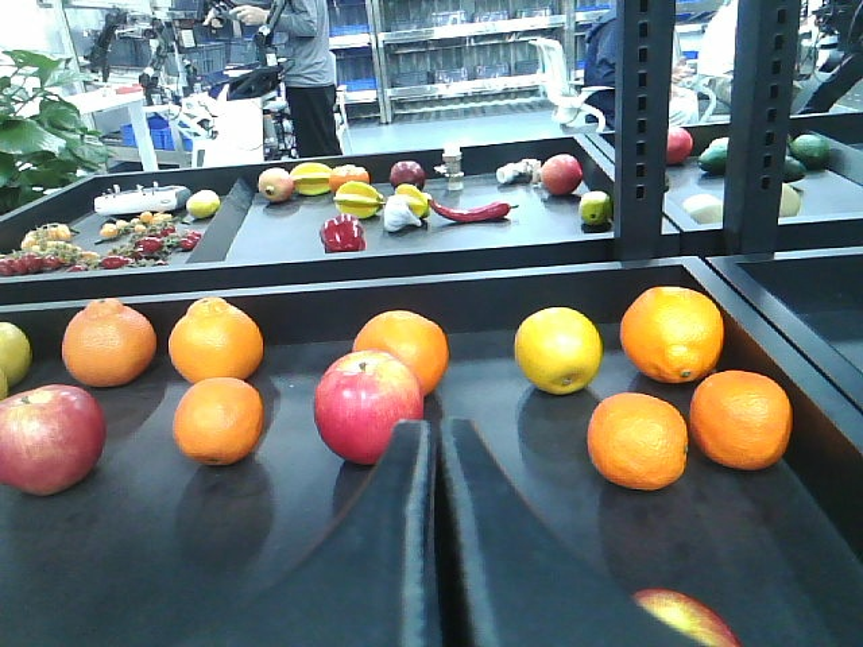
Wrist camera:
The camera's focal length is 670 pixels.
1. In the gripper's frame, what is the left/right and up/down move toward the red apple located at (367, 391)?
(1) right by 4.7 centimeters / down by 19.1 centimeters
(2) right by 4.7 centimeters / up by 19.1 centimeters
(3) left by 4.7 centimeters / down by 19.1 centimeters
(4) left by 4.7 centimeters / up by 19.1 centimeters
3
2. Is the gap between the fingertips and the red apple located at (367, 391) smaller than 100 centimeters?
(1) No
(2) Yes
2
